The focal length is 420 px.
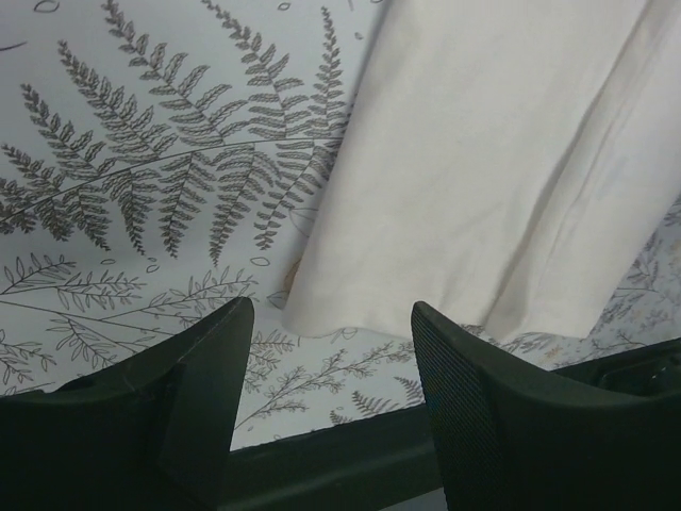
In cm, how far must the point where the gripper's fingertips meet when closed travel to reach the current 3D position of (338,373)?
11.4

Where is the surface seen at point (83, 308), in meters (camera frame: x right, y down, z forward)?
(-0.103, 0.020, 0.171)

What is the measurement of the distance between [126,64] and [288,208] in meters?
0.081

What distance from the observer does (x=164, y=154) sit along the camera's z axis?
0.155 metres

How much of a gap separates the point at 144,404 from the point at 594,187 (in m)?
0.278

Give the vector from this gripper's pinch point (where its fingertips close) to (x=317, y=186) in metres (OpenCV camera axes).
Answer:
(-0.005, -0.050, 0.036)

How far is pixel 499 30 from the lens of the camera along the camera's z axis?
17.7cm

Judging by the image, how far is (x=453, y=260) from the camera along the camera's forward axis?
240mm

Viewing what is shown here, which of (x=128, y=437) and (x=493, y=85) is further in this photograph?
(x=493, y=85)

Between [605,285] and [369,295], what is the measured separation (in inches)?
8.43

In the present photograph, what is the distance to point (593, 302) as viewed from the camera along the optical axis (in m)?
0.321

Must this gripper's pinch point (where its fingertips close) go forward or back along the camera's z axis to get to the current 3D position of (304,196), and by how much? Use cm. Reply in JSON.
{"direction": "forward", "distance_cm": 3.6}

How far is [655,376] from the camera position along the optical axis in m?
0.423

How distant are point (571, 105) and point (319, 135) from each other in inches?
5.46

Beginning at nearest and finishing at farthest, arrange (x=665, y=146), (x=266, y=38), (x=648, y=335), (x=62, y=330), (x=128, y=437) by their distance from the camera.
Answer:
(x=128, y=437), (x=266, y=38), (x=62, y=330), (x=665, y=146), (x=648, y=335)

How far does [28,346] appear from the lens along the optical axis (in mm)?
170

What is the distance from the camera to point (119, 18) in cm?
13.0

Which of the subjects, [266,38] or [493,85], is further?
[493,85]

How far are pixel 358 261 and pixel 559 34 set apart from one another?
0.140 metres

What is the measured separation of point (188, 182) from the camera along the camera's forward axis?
0.535 feet

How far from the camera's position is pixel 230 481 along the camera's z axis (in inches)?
10.31

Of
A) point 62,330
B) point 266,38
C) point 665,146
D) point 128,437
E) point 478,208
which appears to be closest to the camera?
point 128,437

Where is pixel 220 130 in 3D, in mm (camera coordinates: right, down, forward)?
(-42, -49, 158)

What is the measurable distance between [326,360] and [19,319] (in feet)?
0.484

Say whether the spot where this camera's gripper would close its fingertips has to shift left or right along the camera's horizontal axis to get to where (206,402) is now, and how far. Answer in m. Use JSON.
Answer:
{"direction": "left", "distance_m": 0.029}

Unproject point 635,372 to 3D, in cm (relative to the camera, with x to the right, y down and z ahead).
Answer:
(30.3, 11.2, 41.1)

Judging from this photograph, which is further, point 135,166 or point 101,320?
point 101,320
